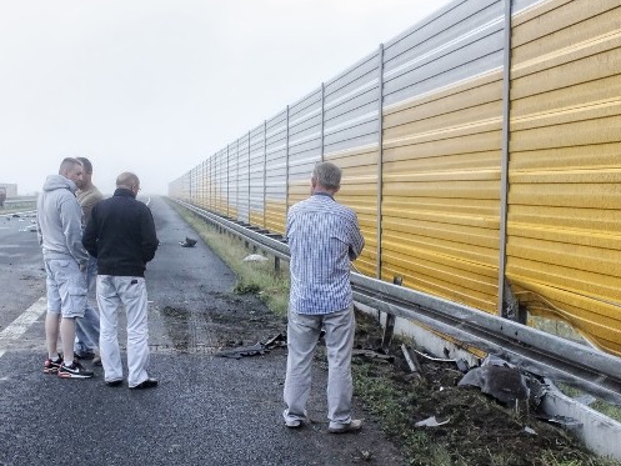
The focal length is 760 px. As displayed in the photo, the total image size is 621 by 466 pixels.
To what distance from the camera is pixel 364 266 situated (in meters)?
9.79

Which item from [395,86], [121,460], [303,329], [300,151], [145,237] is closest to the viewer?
[121,460]

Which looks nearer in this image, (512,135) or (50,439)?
(50,439)

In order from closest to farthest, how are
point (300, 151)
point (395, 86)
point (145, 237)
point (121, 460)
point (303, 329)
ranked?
point (121, 460)
point (303, 329)
point (145, 237)
point (395, 86)
point (300, 151)

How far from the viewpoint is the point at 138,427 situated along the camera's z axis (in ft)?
17.3

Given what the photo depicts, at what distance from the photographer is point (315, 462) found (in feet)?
15.6

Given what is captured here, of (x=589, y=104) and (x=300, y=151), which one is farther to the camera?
(x=300, y=151)

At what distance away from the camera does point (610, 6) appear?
496 cm

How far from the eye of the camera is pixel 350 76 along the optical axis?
415 inches

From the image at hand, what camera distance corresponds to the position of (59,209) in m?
7.08

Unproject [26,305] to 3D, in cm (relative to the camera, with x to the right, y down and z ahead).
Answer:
(-418, 106, 1089)

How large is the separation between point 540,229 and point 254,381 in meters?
2.79

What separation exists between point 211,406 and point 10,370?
2.26 meters

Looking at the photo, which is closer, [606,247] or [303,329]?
[606,247]

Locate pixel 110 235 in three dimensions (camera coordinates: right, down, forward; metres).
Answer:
(-1.81, 0.02, 6.78)

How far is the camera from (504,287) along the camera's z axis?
6.13 metres

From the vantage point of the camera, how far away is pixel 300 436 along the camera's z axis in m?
5.31

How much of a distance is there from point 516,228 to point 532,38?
139cm

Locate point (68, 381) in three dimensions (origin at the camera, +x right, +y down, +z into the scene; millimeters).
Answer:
(-2174, 1333, 6632)

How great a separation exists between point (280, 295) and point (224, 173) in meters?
15.8

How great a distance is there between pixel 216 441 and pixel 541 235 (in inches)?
106

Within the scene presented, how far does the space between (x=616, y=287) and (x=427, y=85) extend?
361 centimetres

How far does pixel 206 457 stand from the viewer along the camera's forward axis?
469 cm
